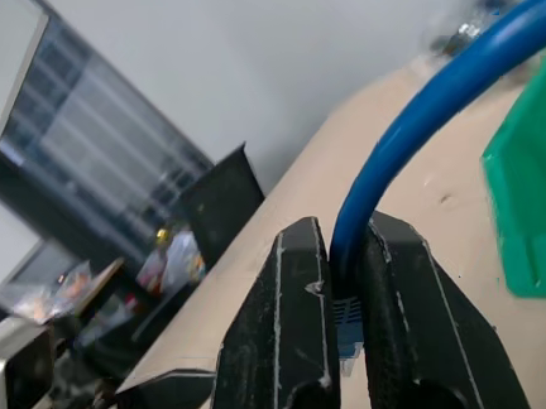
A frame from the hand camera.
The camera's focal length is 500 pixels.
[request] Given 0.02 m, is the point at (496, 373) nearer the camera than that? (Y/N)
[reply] N.
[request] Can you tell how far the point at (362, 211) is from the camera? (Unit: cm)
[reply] 7.7
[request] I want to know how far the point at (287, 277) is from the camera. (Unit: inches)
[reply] 2.9
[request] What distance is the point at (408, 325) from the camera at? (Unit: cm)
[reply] 6.4
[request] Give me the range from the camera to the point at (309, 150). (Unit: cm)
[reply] 76.9
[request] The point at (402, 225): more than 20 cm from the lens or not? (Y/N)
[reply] N.
